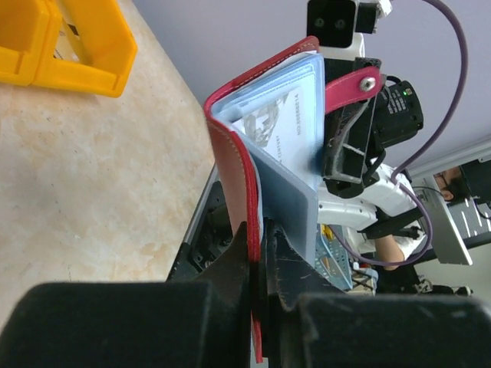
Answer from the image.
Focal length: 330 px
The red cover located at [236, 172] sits 3.8 centimeters from the gripper's fingertips.
